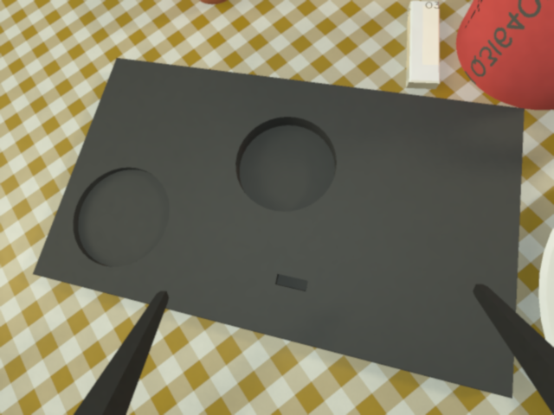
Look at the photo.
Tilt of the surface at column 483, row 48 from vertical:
2 degrees
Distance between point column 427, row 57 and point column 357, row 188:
8.3 centimetres
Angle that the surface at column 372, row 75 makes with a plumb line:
90 degrees
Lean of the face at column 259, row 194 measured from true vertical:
90 degrees
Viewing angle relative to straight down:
15 degrees
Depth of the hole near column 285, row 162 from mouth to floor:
0.9 centimetres
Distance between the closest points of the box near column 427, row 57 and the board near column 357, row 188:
1.0 centimetres
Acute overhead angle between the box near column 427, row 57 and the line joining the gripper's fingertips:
82 degrees
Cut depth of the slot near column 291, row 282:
0.7 centimetres
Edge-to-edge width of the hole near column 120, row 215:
5.1 centimetres
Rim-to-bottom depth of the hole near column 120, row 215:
0.3 centimetres
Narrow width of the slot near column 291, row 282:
0.5 centimetres
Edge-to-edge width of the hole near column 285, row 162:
5.0 centimetres
